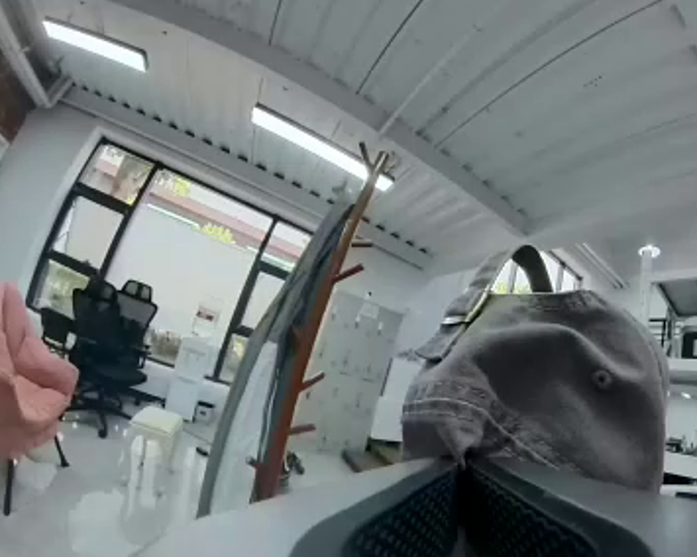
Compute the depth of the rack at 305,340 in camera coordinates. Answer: Depth: 75.2 cm.
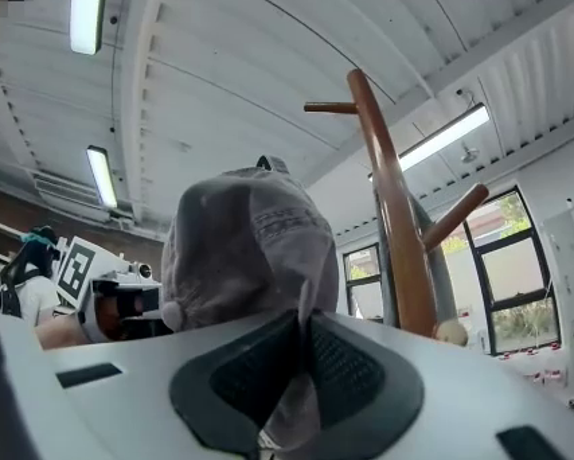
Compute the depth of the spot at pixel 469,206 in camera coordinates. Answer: Depth: 15.9 cm.
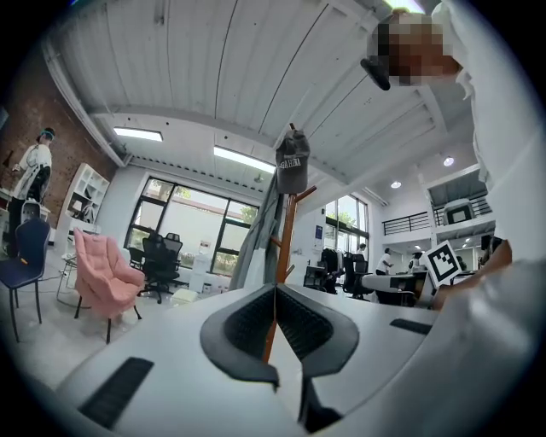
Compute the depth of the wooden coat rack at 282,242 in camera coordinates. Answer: Depth: 42.8 cm.
